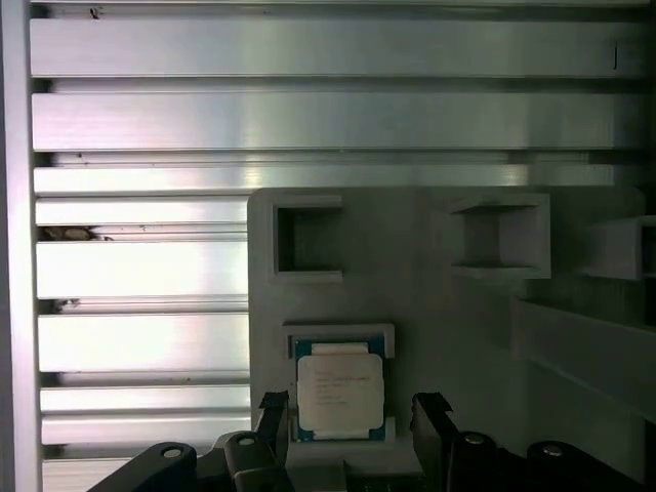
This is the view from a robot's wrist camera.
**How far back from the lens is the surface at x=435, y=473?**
Roughly 11.3 cm.

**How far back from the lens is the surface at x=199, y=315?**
Roughly 21.9 cm.

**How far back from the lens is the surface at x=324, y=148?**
Roughly 21.9 cm.

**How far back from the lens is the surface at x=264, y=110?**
Roughly 21.8 cm.

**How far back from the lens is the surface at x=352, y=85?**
Roughly 22.0 cm.

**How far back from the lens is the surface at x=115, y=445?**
Roughly 22.1 cm.

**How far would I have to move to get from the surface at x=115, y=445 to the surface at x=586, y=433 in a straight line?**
Roughly 26.0 cm.

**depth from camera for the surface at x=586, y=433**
Roughly 22.1 cm.

